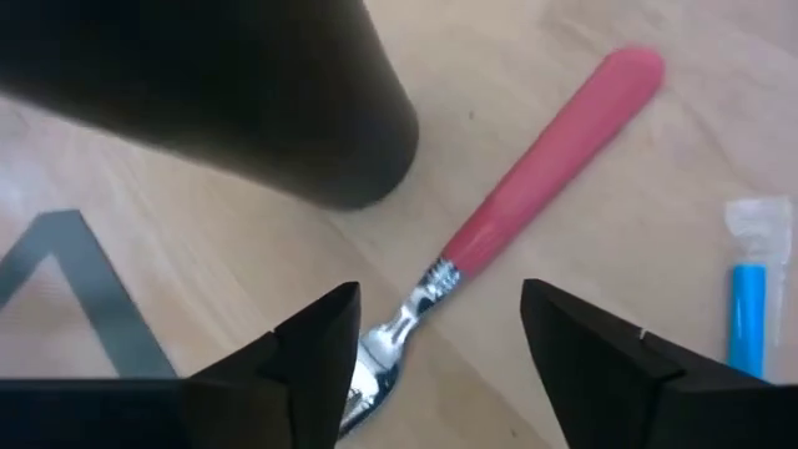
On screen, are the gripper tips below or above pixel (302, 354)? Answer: above
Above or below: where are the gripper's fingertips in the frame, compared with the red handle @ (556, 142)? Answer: below
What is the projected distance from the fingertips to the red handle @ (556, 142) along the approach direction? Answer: 0.04 meters
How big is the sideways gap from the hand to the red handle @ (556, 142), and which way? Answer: right: 0.04 meters
